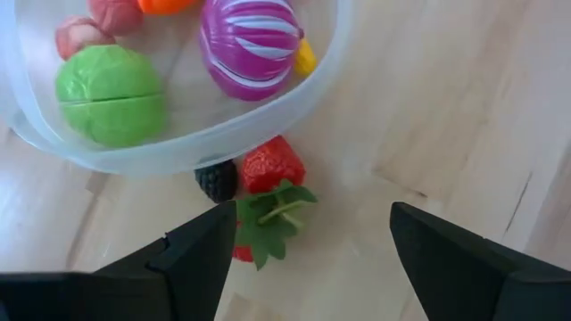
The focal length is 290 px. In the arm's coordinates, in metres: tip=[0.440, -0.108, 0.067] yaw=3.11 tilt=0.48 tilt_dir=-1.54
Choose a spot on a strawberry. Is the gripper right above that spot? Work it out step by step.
Strawberry: pixel (268, 169)
Going straight down, the gripper lands at: (309, 211)
Error right in the picture ≈ -0.021 m
Error up in the picture ≈ 0.020 m
Picture right, in the arm's axes = (cos(yaw), sin(yaw)) = (cos(3.11), sin(3.11)) = (-1.000, 0.032)
Picture up, in the arm's axes = (-sin(yaw), cos(yaw)) = (-0.032, -1.000)
Move = error right * picture right + error up * picture up = -0.021 * (-1.000, 0.032) + 0.020 * (-0.032, -1.000) = (0.020, -0.021) m
New position = tip + move = (0.440, -0.108) + (0.020, -0.021) = (0.460, -0.129) m
Distance to move = sqrt(0.020^2 + (-0.021)^2) = 0.029 m
Lined up (within 0.02 m)? 0.029 >= 0.02, so no
